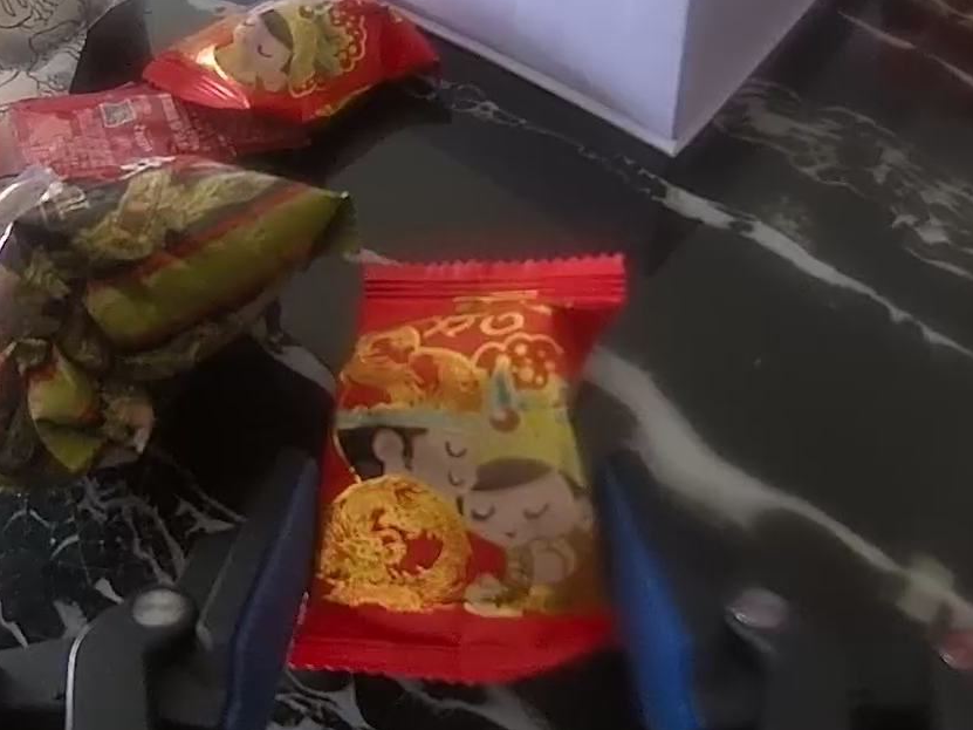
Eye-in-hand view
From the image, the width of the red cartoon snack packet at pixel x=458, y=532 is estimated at 4 centimetres.
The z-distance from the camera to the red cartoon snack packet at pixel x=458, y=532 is 10 centimetres.
